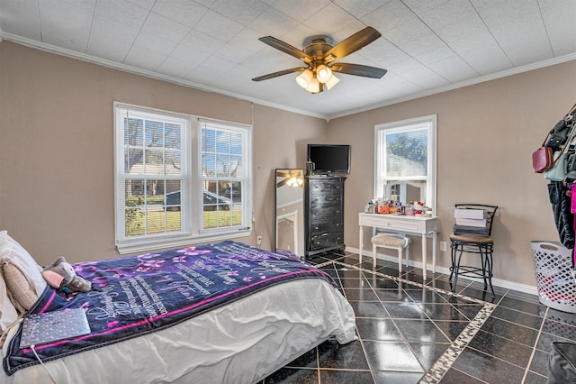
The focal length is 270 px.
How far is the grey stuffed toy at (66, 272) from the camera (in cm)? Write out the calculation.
Endpoints: (55, 260), (88, 291)
Actual span: about 28.1 cm
Apparent span = sqrt((88 - 55)^2 + (291 - 260)^2) = 45 px
Depth = focal length * actual span / apparent span = 270 * 28.1 / 45 = 168.6 cm
